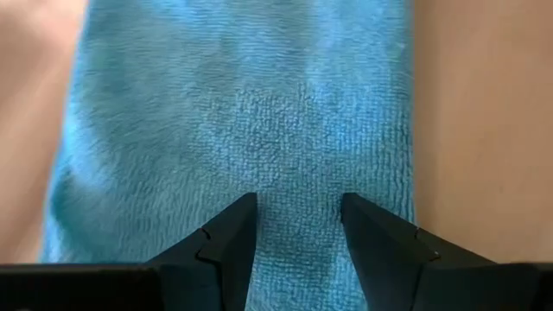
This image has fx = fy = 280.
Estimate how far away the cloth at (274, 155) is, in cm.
12.2
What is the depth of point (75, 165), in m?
0.123
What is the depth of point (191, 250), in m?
0.062
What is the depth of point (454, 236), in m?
0.105
